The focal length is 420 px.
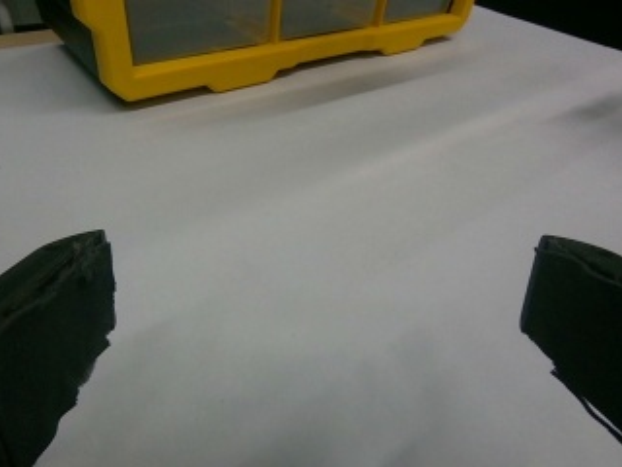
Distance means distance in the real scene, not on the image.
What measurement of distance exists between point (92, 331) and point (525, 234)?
0.23 meters

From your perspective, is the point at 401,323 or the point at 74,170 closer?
the point at 401,323

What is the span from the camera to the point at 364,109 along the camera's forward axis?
0.32m

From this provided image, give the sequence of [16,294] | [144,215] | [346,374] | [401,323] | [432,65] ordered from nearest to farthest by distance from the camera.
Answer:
[16,294], [346,374], [401,323], [144,215], [432,65]

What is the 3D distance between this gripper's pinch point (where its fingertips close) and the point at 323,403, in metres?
0.06

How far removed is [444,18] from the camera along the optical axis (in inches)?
17.61

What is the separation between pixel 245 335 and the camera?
163 mm

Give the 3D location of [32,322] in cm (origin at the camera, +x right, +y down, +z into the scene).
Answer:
(-4.1, 1.3, 5.8)

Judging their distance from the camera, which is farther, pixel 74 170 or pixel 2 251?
pixel 74 170

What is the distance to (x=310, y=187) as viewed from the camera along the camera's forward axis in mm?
240

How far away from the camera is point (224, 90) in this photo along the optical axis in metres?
0.31

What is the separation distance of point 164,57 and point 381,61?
21.1 centimetres

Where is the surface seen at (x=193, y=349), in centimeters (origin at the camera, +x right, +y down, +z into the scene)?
(-4.4, 4.3, 15.5)

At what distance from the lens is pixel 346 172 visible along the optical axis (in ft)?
0.84

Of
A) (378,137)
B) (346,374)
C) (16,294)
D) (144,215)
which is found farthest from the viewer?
(378,137)

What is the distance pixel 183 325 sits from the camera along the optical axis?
16.1cm

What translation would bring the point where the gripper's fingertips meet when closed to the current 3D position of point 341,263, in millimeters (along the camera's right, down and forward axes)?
(13, 7, 85)

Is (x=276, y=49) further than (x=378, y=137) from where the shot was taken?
Yes

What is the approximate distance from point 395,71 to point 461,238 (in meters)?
0.22

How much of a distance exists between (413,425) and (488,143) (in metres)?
0.23

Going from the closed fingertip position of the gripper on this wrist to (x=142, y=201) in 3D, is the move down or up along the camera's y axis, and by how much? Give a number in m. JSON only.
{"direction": "up", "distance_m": 0.024}

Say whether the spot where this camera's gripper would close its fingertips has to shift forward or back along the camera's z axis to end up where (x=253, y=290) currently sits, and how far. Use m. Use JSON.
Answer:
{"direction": "forward", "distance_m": 0.065}

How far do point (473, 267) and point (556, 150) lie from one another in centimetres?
16.1

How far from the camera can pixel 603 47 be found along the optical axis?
0.52 metres

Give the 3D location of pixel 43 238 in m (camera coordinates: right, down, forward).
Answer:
(-0.121, 0.002, 0.181)

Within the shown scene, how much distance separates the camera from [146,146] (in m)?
0.24

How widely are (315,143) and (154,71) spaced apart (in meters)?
0.12
